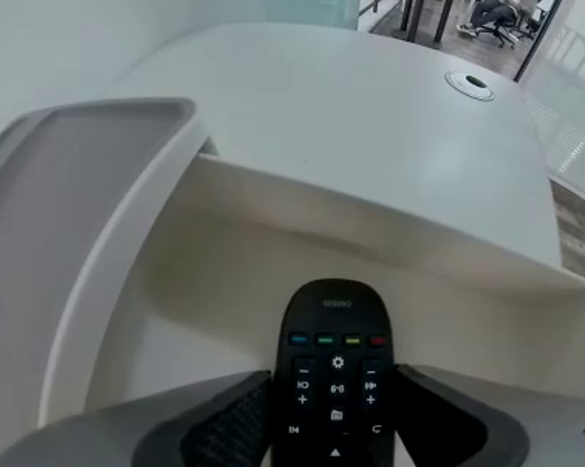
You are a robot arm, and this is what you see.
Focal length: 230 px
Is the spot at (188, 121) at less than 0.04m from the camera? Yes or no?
No
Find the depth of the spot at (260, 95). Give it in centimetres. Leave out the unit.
21.5
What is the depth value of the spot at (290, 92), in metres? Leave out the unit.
0.213
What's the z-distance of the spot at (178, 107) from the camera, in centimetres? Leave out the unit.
9.2
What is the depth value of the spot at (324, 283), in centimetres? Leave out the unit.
10.8
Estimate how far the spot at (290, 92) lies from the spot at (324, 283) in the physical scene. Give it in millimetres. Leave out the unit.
194
